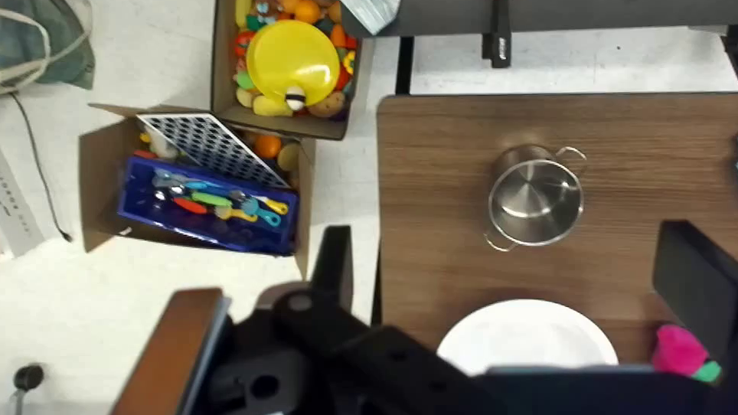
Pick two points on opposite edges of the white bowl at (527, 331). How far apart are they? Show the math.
Real size ≈ 18.6 cm
Edges: (442, 340), (601, 330)
Apparent size = √((601 - 442)² + (340 - 330)²) = 159 px
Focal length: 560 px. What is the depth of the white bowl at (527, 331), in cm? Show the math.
Distance from the camera = focal length · real size / apparent size = 560 · 18.6 / 159 = 65.5 cm
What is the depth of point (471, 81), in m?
1.425
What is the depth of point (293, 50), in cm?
120.4
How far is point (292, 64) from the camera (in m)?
1.213
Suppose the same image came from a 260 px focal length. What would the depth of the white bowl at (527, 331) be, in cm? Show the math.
Distance from the camera = focal length · real size / apparent size = 260 · 18.6 / 159 = 30.4 cm
